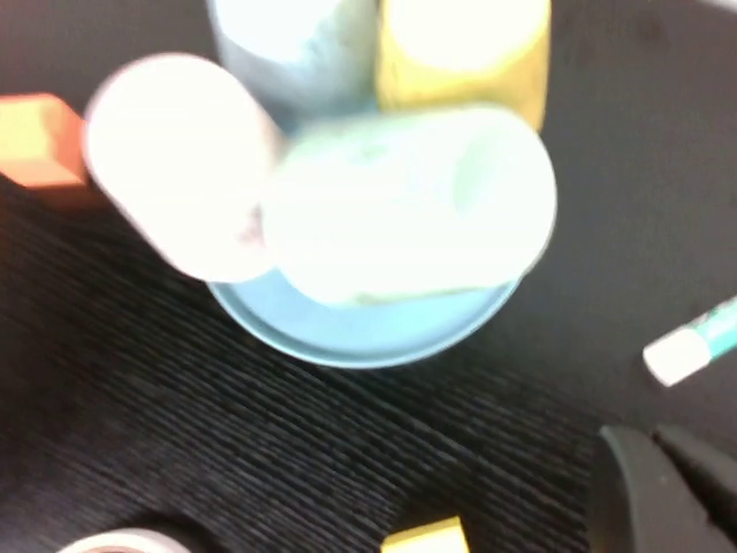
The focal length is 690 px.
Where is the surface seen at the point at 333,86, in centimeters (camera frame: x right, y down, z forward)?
(-1.1, -8.1, 28.5)

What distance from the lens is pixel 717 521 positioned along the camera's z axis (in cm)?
9.0

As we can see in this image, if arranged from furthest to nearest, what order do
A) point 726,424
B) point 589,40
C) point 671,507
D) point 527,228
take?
point 589,40
point 726,424
point 527,228
point 671,507

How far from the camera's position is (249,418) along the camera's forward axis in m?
0.365

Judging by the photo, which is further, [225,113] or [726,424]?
[726,424]

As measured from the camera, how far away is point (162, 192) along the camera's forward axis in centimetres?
25.0

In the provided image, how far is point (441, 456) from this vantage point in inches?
13.85

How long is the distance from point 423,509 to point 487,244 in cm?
17.1

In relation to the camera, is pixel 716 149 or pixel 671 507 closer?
pixel 671 507

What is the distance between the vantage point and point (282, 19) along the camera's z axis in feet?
0.862

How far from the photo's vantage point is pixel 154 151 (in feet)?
0.806

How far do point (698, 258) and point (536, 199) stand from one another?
180 mm

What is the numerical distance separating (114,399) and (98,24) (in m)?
0.238

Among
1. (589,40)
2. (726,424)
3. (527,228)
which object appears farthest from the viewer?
(589,40)

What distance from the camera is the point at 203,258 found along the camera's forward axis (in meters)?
0.287

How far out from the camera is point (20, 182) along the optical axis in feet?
1.299

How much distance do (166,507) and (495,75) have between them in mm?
262

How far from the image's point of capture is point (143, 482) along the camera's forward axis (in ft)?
1.184

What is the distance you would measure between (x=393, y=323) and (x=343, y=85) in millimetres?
133

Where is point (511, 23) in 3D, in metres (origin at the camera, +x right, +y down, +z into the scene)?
(0.054, -0.092, 0.248)

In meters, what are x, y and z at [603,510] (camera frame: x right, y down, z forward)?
(0.037, 0.035, 0.107)

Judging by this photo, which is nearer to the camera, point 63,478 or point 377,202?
point 377,202

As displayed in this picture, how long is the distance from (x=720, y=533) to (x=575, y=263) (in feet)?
0.991
